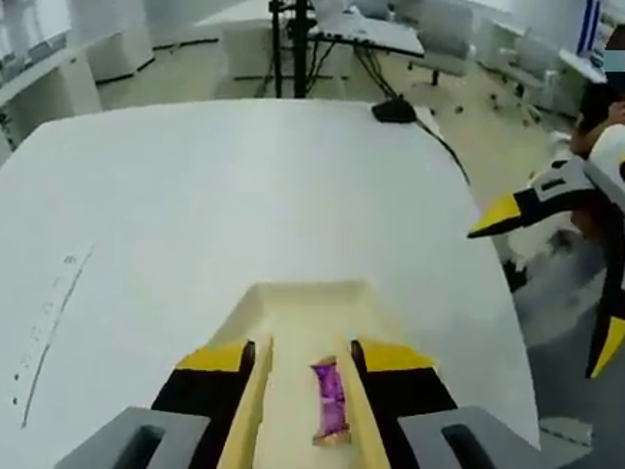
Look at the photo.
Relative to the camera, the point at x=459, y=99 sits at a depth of 95.6 inches.
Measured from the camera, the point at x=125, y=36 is 103.7 inches away.
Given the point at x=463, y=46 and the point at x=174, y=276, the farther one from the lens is the point at x=463, y=46.
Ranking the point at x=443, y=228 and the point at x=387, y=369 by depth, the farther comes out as the point at x=443, y=228.
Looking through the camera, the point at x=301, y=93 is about 31.5 inches away.
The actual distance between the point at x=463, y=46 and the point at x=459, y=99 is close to 21.1 inches.
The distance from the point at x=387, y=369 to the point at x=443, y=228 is 13.8 inches.
